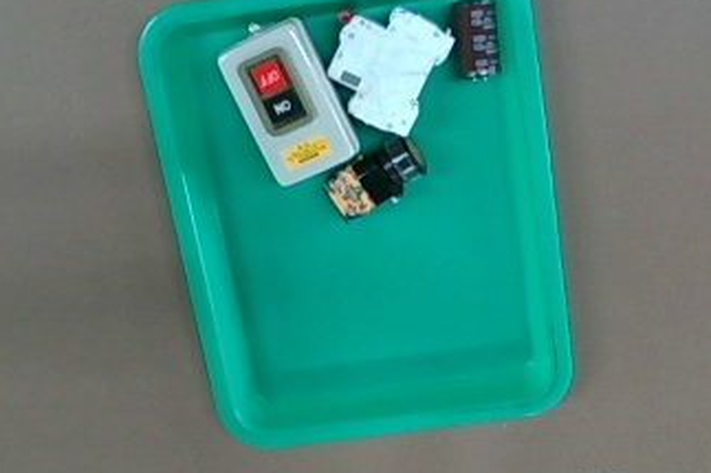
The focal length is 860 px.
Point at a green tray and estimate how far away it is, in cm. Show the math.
Position in the image: (414, 315)
Endpoints: (179, 235), (551, 178)
Span in pixels = sqrt((551 - 179)^2 + (235 - 178)^2) = 376 px
Physical span: about 26.3 cm
Distance = focal length * physical span / span in pixels = 860 * 26.3 / 376 = 60.2 cm
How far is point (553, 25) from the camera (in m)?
0.581
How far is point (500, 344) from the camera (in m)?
0.641
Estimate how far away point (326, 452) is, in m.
0.670
